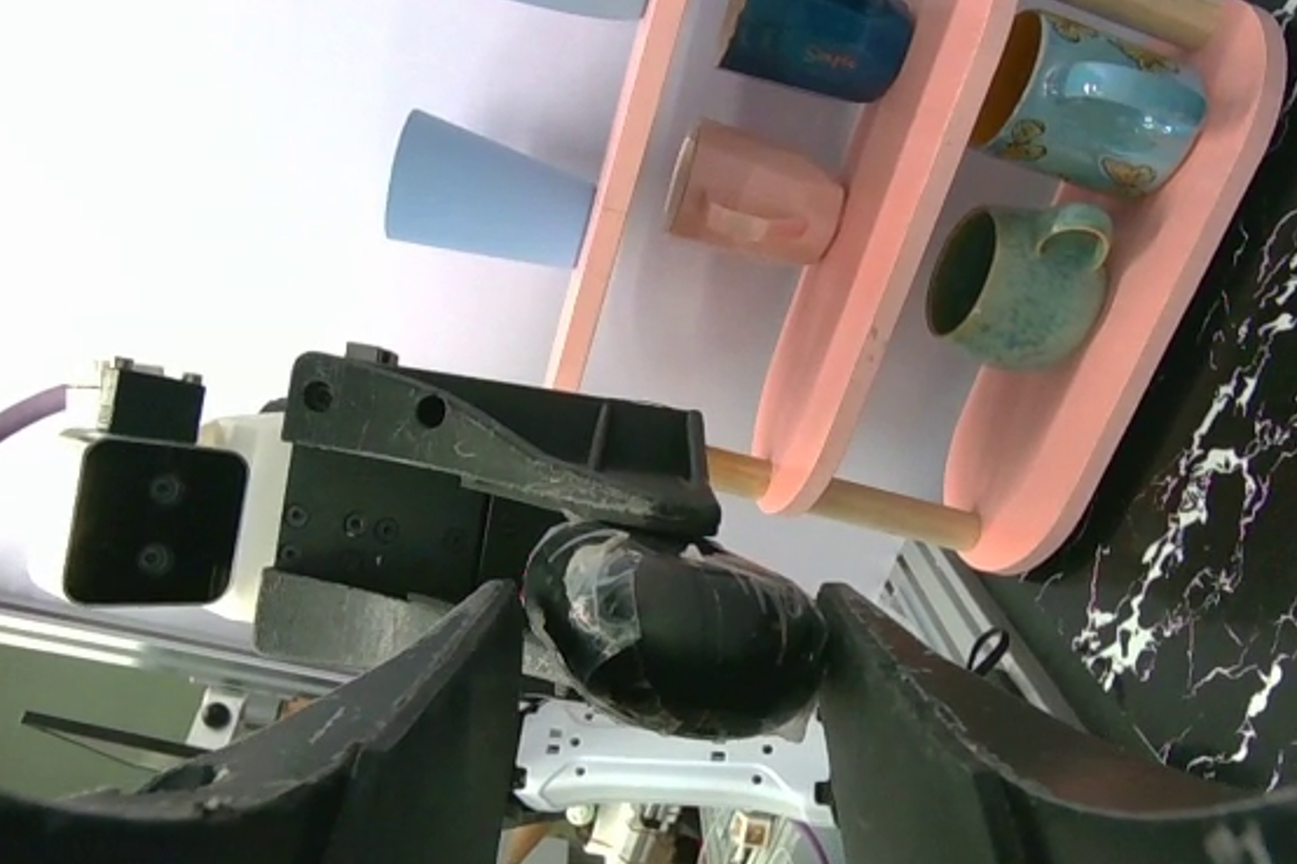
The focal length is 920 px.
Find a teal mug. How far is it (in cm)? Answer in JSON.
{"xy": [1019, 275], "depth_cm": 56.8}
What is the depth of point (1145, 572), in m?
0.539
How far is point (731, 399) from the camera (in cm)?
77.8
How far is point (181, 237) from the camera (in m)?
0.683
